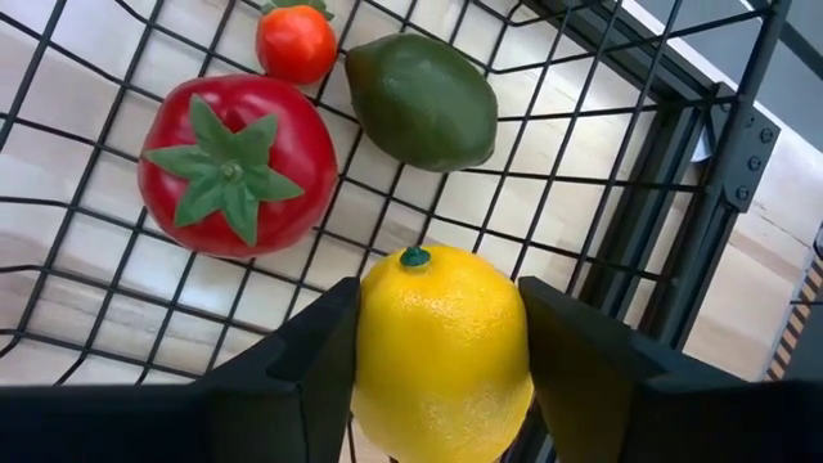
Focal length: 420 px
Operator: Ignore everything else; how wide is the green fruit, in inches?
Robot: About 2 inches, judging by the image.
Operator: Does the big tomato at pixel (238, 162) surpass 1.1 inches in width? Yes or no?
Robot: yes
